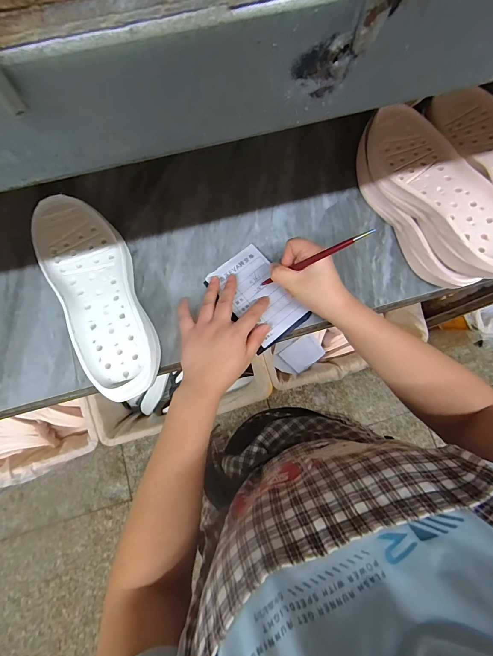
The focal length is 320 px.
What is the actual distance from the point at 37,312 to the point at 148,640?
38.1cm

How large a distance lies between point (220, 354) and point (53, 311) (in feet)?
0.789

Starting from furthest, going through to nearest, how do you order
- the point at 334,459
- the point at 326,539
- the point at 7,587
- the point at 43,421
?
the point at 7,587, the point at 43,421, the point at 334,459, the point at 326,539

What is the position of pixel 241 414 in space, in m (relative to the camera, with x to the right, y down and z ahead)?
(-0.022, 0.357, 1.311)

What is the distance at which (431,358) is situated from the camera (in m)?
0.361

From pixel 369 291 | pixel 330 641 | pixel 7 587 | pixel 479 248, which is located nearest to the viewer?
pixel 330 641

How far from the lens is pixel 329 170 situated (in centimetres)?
48.5

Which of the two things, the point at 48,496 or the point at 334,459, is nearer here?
the point at 334,459

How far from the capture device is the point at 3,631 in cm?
114.0

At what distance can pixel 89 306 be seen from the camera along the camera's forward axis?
40.0cm

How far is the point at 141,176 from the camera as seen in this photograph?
47.5cm

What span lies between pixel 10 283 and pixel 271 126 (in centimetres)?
48.4

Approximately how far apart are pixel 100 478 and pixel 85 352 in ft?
3.636

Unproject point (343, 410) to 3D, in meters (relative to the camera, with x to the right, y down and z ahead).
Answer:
(0.409, 0.351, 1.341)

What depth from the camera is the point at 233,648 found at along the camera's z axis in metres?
0.172

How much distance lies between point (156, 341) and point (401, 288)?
34.1cm

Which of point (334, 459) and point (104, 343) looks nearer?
point (334, 459)

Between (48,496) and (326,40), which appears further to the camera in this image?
(48,496)

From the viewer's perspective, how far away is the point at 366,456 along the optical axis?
10.02 inches

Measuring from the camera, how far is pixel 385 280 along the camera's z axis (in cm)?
44.6

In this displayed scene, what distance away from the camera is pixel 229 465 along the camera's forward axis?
47.4 centimetres

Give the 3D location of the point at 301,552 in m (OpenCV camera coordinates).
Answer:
(0.034, 0.138, 0.195)

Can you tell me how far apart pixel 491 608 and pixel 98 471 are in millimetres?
1387
